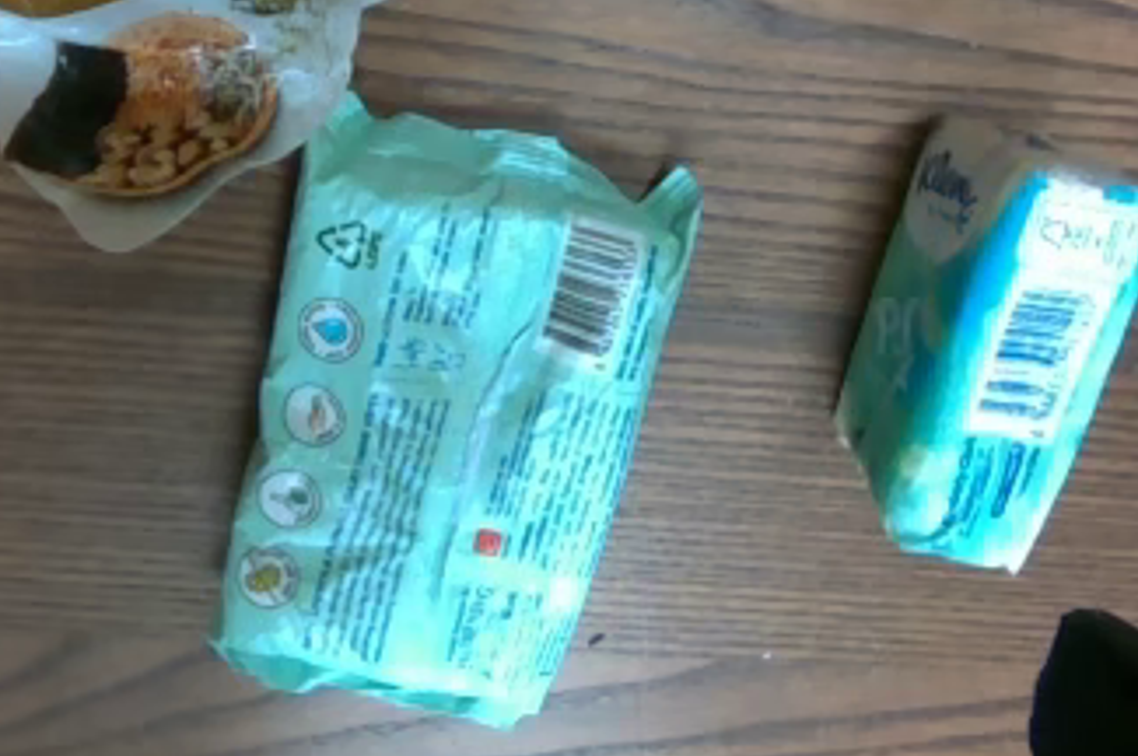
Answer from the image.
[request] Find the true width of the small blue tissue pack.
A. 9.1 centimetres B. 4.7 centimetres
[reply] B
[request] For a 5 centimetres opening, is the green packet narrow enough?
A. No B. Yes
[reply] A
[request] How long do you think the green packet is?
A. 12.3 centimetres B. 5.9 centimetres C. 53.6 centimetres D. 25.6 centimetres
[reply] A
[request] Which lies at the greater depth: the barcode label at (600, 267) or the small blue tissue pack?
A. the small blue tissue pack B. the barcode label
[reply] B
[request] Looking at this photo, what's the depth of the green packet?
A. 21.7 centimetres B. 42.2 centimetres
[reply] A
